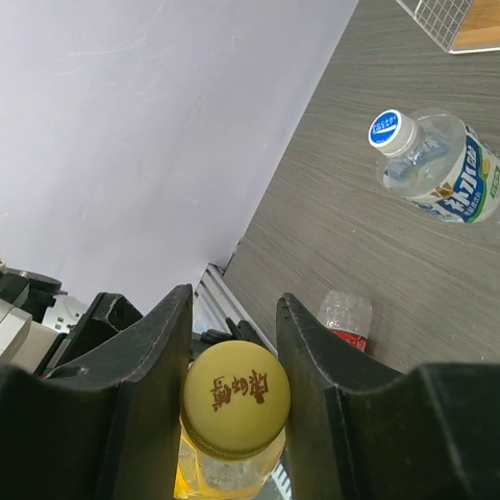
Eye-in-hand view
Assuming the cap seen at (x=392, y=130) does not move, does the gripper need to slide leftward to line up with it?
A. Yes
B. No
B
the spot where the cap seen at (x=392, y=130) is: what camera-relative move (left/right, up/down, forward/back) gets the yellow bottle seen at (x=234, y=405) there?
A. right by 10.9 cm; down by 12.6 cm; forward by 18.5 cm
B. left by 10.9 cm; down by 12.6 cm; forward by 18.5 cm
C. left by 10.9 cm; up by 12.6 cm; forward by 18.5 cm
D. right by 10.9 cm; up by 12.6 cm; forward by 18.5 cm
D
